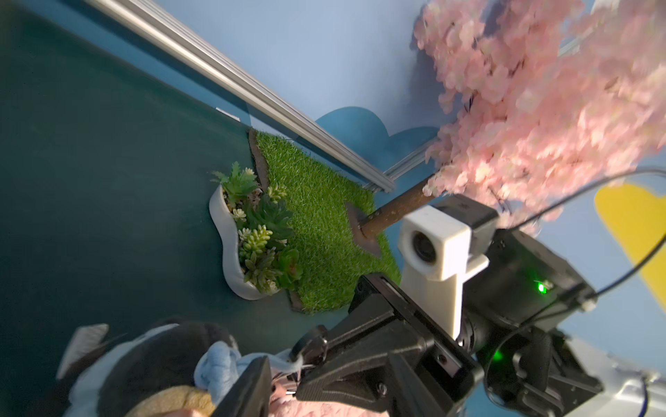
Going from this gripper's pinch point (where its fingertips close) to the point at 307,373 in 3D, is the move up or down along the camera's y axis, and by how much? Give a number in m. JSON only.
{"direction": "down", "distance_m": 0.026}

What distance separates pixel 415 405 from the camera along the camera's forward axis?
2.60 inches

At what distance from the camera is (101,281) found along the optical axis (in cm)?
19.1

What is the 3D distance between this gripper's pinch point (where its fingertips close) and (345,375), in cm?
4.7

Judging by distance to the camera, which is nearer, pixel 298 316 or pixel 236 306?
pixel 236 306

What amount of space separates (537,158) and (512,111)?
0.271ft

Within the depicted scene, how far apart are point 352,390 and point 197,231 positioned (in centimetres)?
23.0

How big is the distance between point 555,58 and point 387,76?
0.272 metres

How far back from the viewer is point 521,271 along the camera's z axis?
170mm

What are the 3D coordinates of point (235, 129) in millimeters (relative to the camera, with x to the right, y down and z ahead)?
(-162, -151, 399)

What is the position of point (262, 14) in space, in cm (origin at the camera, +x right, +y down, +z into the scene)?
(-9.3, -27.1, 32.2)

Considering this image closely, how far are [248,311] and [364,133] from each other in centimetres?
47.4

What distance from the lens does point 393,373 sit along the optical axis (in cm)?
8.3

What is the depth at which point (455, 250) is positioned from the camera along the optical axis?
0.396ft

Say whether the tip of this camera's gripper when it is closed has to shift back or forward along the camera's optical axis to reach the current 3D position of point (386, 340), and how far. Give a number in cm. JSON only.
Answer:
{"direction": "forward", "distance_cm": 4.5}

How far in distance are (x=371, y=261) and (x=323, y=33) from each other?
44.5 centimetres

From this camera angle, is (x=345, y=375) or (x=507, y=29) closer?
(x=345, y=375)

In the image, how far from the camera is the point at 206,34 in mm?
319

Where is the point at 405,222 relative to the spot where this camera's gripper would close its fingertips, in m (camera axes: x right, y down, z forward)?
(0.044, -0.051, 0.039)

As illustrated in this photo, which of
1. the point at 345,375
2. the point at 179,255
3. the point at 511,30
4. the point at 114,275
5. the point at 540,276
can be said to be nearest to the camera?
the point at 345,375

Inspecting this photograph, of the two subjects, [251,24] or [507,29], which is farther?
[507,29]

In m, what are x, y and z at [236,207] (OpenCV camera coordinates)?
(-0.110, -0.018, 0.275)

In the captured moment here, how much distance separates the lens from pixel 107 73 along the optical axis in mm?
266

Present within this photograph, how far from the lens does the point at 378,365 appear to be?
0.136 meters

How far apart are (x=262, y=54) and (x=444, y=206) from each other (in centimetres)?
37.3

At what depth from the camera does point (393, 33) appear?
39.9 cm

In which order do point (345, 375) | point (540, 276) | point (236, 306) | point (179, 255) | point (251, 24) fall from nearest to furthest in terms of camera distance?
point (345, 375) → point (540, 276) → point (179, 255) → point (236, 306) → point (251, 24)
